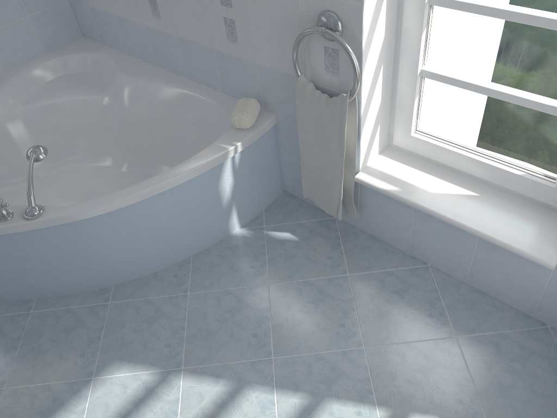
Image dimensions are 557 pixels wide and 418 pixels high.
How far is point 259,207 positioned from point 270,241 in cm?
20

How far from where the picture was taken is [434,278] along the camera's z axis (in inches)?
76.1

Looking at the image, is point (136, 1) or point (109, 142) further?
point (109, 142)

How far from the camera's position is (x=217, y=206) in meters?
2.07

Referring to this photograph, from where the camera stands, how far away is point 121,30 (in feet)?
8.35

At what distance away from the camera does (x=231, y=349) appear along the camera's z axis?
1.80 m

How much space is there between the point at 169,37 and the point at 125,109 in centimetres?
45

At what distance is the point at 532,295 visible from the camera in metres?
1.70

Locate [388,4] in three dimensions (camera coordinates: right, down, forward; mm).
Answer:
(360, -670, 1577)

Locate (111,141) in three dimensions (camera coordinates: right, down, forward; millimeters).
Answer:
(-903, -364, 2613)

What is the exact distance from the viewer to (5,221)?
1.76 metres

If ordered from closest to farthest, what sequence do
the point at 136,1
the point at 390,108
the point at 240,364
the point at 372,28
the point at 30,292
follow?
the point at 372,28 < the point at 240,364 < the point at 390,108 < the point at 30,292 < the point at 136,1

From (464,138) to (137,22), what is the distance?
166 cm

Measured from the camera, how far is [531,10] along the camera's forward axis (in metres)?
1.36

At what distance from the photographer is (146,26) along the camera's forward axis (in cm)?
236

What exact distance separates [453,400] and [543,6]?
1224 millimetres

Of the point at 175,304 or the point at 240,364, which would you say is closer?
the point at 240,364

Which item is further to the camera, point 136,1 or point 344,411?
point 136,1

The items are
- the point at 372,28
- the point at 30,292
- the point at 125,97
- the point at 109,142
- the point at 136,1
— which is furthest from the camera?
the point at 109,142

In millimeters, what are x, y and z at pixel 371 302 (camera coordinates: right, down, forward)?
(362, 366, 1882)

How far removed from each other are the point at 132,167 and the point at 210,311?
1.04m

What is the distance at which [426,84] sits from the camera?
173 cm

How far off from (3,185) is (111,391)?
4.74ft
